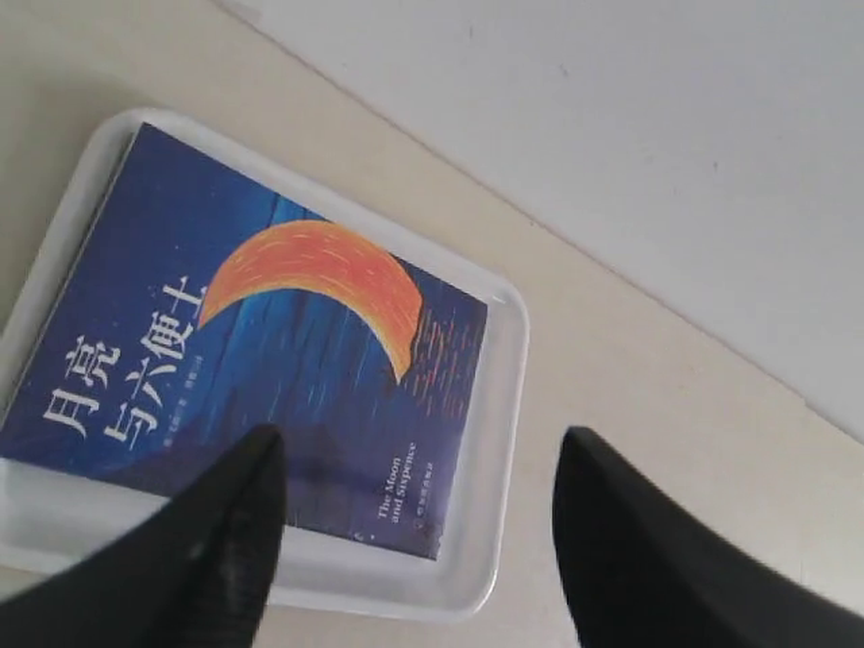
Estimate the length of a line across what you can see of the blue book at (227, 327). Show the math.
Actual size: about 20.8 cm
Opposite edges: (65, 289), (472, 385)
Size in the image = sqrt((472 - 65)^2 + (385 - 289)^2) = 418 px
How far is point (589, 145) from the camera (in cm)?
37.0
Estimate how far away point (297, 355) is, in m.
0.312
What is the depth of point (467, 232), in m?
0.411
